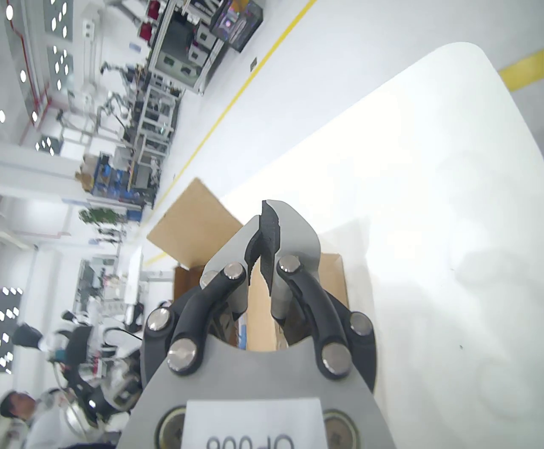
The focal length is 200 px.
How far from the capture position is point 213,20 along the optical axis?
2094mm

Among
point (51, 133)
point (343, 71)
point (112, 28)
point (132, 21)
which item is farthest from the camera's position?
point (51, 133)

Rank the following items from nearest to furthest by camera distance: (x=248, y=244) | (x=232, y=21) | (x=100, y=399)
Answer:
(x=248, y=244), (x=100, y=399), (x=232, y=21)

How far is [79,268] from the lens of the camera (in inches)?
202.32

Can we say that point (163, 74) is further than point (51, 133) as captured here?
No

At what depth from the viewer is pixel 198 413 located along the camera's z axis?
0.046 metres

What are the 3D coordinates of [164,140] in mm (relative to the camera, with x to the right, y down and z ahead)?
(-2355, -1829, 4834)

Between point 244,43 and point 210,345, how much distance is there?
3019 mm

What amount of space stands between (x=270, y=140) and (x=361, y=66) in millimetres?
784

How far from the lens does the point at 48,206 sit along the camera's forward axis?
16.386 feet

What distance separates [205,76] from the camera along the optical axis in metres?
3.036

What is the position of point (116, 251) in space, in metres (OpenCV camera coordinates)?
(-4.200, 0.974, 5.781)

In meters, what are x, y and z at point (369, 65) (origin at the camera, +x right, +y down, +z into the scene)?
(0.565, -0.802, 1.011)

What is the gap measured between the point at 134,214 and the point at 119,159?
5.029 feet

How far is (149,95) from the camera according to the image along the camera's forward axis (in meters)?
4.350

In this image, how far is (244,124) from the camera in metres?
2.023

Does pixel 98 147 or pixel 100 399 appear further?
pixel 98 147

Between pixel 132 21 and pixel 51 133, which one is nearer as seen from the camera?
pixel 132 21

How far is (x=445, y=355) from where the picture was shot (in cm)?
21.2

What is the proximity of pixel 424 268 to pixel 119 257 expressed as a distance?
698.5 cm

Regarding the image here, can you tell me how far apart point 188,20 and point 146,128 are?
2.606m

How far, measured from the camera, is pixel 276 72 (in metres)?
1.706

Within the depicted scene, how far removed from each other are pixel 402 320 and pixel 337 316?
0.267 m
